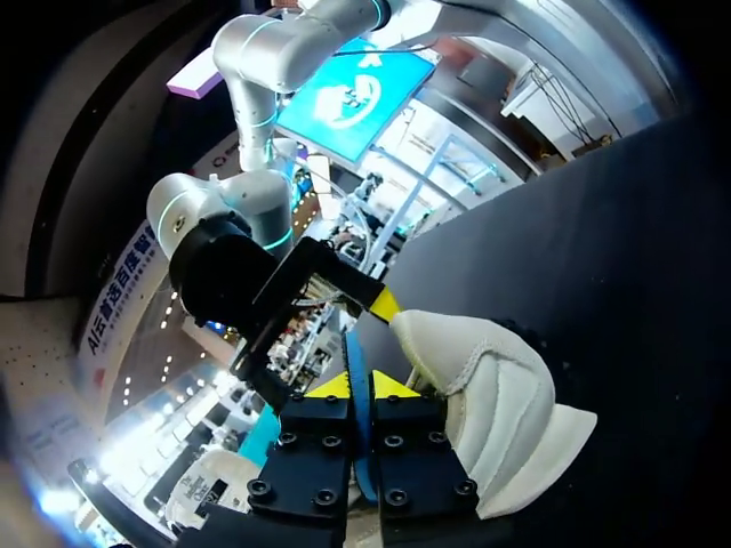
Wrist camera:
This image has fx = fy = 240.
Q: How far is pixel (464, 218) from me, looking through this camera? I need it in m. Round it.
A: 0.5 meters
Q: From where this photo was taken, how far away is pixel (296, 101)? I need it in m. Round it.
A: 1.2 meters
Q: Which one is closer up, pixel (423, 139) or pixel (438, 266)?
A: pixel (438, 266)
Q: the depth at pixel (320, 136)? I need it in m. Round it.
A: 1.3 meters
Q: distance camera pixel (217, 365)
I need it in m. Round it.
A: 5.6 meters
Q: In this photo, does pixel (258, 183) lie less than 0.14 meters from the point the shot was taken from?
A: no
